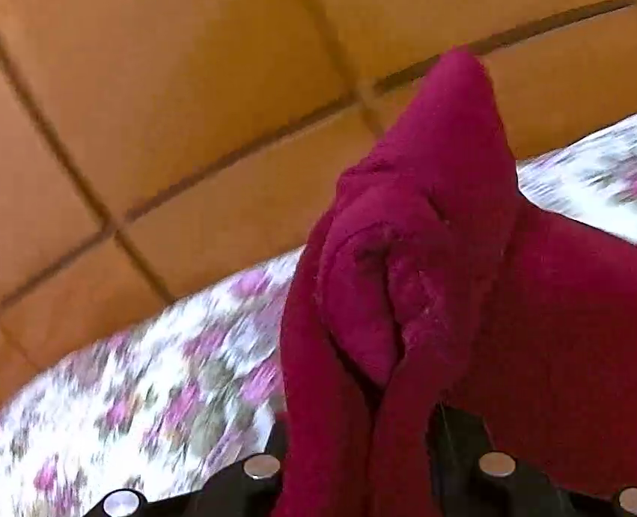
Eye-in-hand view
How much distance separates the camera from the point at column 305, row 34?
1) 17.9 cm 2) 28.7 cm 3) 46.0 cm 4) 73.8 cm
3)
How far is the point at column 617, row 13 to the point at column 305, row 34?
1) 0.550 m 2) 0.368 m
2)
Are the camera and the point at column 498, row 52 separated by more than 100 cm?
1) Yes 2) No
2)
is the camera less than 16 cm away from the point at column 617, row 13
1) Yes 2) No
2)
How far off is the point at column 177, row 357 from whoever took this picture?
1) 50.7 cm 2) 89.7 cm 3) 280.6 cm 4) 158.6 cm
1)
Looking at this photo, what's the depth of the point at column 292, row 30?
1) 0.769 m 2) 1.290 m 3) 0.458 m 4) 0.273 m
3)
